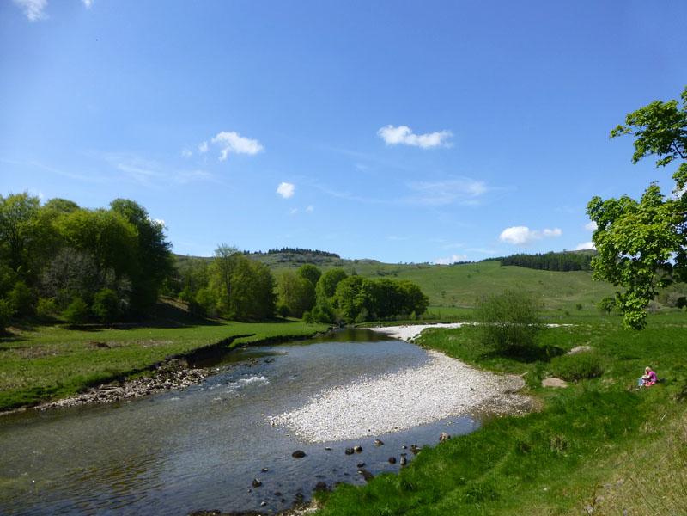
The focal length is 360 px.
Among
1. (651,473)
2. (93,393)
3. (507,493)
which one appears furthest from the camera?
(93,393)

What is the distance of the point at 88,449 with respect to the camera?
17.0 m

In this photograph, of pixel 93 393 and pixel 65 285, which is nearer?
pixel 93 393

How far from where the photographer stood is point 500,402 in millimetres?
23375

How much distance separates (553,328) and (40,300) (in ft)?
235

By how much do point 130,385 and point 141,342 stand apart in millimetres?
17176

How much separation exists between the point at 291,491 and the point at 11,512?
9.14 m

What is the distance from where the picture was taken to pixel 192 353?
41.2 meters

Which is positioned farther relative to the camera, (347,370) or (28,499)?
(347,370)

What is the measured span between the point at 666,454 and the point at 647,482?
1.53 m

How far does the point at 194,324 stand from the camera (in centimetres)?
7350

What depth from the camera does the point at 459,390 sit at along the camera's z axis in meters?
27.0

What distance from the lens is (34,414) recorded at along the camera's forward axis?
21609 mm

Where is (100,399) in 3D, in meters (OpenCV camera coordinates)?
(-16.54, 9.63, 24.84)

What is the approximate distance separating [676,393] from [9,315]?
5677cm

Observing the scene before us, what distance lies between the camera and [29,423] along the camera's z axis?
65.8ft

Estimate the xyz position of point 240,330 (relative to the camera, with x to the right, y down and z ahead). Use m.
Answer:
(-18.49, 12.97, 65.12)

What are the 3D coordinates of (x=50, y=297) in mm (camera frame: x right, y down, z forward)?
(-43725, 5954, 54344)

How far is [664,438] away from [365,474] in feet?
32.2

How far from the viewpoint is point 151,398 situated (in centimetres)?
2572

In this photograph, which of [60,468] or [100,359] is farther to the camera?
[100,359]

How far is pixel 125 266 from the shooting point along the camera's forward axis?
65.8m

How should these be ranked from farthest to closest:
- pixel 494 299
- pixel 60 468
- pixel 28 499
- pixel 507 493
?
pixel 494 299, pixel 60 468, pixel 28 499, pixel 507 493
